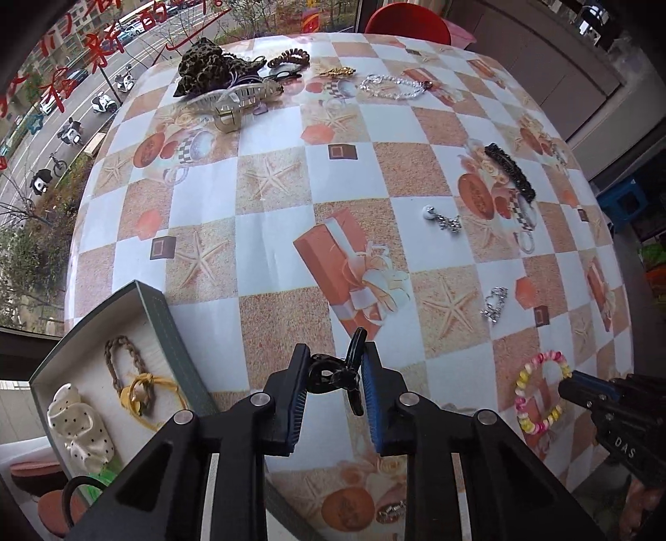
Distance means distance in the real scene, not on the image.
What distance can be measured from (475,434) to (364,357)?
0.201 ft

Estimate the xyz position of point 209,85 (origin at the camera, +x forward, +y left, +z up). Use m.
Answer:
(0.210, 0.150, 0.237)

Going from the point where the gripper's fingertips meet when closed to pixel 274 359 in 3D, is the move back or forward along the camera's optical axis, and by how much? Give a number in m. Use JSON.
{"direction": "forward", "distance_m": 0.037}

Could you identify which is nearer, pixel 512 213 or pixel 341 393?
pixel 341 393

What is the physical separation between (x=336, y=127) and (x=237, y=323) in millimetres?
201

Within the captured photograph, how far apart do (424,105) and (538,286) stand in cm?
24.2

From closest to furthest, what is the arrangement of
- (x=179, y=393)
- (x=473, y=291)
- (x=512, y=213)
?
(x=179, y=393) < (x=473, y=291) < (x=512, y=213)

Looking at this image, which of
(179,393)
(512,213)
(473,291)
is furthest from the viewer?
(512,213)

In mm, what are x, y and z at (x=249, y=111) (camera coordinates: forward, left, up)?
(219, 93, 186)

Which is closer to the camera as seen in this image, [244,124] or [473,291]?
[473,291]

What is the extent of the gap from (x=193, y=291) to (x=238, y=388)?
79mm

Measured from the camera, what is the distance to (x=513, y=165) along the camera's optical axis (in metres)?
0.22

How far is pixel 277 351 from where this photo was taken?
0.17m

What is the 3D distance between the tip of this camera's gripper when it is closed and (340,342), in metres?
0.04

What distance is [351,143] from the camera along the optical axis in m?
0.21

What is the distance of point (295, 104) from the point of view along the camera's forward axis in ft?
0.74

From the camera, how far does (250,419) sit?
0.06 m

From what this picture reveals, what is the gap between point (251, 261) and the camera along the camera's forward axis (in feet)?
0.60

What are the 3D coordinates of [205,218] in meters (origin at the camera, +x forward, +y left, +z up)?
(0.187, 0.107, 0.054)

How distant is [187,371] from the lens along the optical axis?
0.469 ft

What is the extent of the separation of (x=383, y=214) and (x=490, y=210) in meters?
0.12

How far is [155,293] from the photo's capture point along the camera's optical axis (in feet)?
0.51

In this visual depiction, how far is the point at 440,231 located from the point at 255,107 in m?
0.23

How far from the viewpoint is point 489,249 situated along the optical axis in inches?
7.90

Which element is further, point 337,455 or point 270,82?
point 270,82

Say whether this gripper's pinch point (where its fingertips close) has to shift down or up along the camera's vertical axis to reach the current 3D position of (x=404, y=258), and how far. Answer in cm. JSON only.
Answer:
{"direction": "up", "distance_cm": 5.5}

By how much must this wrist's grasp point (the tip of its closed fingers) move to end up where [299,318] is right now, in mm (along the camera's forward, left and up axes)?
(45, 25, 12)
